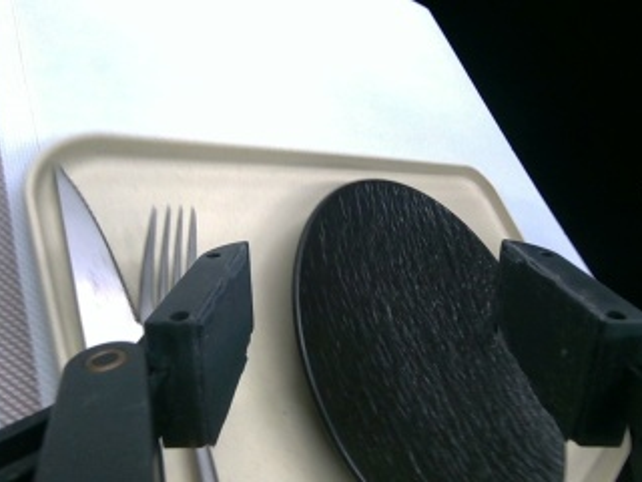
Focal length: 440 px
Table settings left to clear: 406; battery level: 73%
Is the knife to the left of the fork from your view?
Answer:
Yes, it is.
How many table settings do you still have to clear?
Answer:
406 table settings
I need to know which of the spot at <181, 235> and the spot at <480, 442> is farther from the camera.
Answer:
spot at <480, 442>
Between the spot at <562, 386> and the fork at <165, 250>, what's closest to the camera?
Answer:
spot at <562, 386>
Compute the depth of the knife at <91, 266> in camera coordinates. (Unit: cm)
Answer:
17.3
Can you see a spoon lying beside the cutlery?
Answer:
No, there is no spoon in view.
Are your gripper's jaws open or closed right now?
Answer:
The gripper's jaws are open, with a wide gap between them.
